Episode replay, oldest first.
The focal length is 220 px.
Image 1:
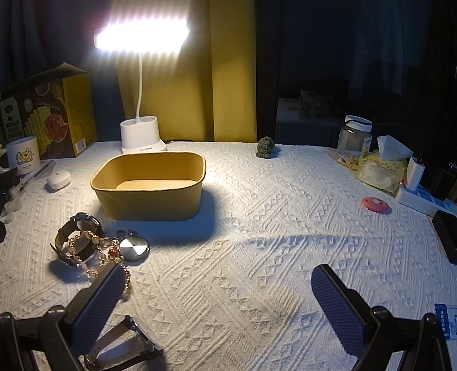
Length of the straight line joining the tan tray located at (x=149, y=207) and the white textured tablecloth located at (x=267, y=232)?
It's about 15.7 cm.
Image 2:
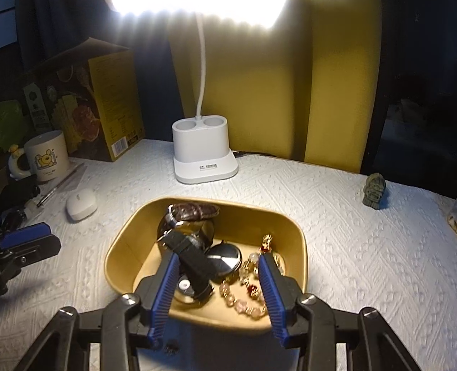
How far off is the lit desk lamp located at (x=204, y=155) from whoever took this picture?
Looks like 36.0 cm.
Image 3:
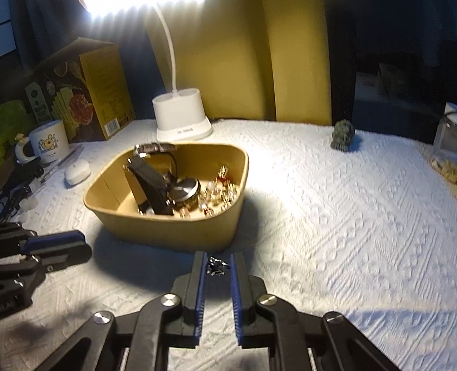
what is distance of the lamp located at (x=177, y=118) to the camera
That's 38.7 cm.
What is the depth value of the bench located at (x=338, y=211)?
I'd say 21.3 cm.
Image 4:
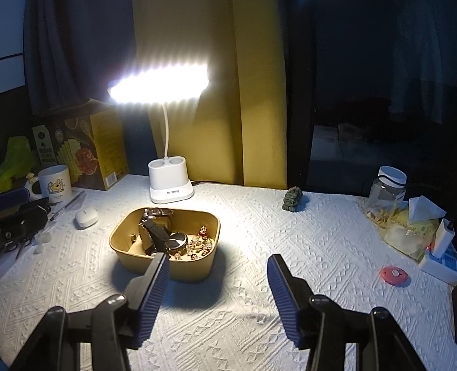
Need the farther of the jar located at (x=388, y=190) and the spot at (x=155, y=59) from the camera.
The spot at (x=155, y=59) is deeper.
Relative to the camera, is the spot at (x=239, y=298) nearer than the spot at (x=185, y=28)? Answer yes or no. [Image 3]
Yes
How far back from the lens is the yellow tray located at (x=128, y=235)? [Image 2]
The yellow tray located at (x=128, y=235) sits about 19.2 cm away.
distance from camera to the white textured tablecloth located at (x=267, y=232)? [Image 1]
Roughly 27.7 cm.
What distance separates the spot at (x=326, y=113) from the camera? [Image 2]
Around 31.1 cm.
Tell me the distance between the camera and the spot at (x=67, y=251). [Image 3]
Approximately 12.5 cm.
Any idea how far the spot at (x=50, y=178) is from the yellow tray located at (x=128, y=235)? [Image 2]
Around 31.0 cm.
